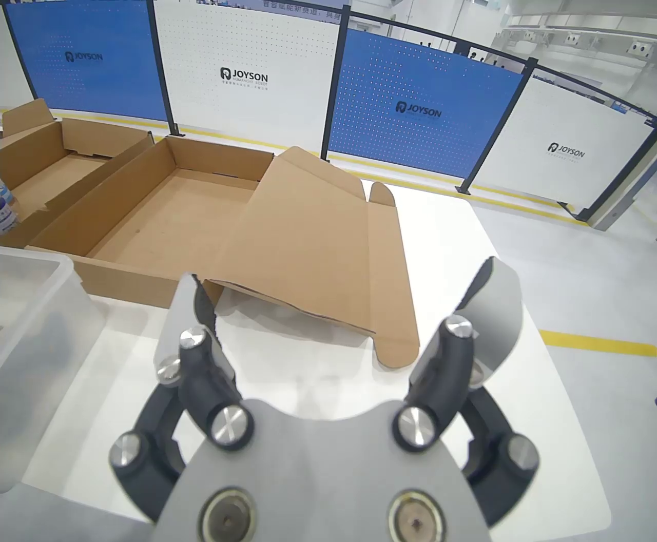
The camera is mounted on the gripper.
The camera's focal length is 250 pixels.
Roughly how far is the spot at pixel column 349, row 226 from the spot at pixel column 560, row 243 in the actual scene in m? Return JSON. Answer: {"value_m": 2.58}
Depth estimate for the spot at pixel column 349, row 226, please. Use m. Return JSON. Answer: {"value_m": 0.42}
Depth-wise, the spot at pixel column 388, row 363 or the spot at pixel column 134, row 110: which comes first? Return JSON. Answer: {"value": "spot at pixel column 388, row 363"}
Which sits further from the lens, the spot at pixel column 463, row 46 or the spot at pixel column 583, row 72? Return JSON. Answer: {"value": "spot at pixel column 583, row 72"}
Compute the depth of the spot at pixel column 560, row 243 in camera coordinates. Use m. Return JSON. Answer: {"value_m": 2.05}
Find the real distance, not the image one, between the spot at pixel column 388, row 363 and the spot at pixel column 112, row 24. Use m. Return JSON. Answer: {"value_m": 3.10}
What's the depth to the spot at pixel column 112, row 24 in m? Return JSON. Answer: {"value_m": 1.74}
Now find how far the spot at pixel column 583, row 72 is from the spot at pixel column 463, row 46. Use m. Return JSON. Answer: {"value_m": 1.61}
